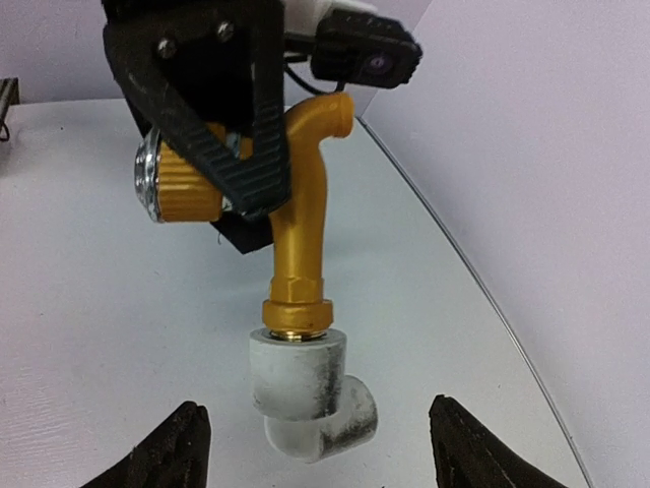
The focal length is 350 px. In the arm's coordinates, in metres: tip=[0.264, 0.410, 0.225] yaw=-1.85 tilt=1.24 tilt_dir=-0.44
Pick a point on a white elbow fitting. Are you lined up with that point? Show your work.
White elbow fitting: pixel (305, 391)
Where the gripper would land if it went straight down: (286, 437)
Offset right in the image ≈ -0.001 m
Offset up in the image ≈ 0.013 m
Image right, in the arm's axes = (cos(yaw), sin(yaw)) = (cos(-1.85), sin(-1.85)) = (-0.276, -0.961)
Image up, in the arm's axes = (-sin(yaw), cos(yaw)) = (0.961, -0.276)
Move = offset right * image right + offset up * image up = -0.001 * (-0.276, -0.961) + 0.013 * (0.961, -0.276) = (0.013, -0.003) m
New position = tip + move = (0.264, 0.410) + (0.013, -0.003) = (0.277, 0.407) m
Distance to move = sqrt(0.013^2 + (-0.003)^2) = 0.013 m
Lined up (within 0.02 m)? 0.013 < 0.02, so yes
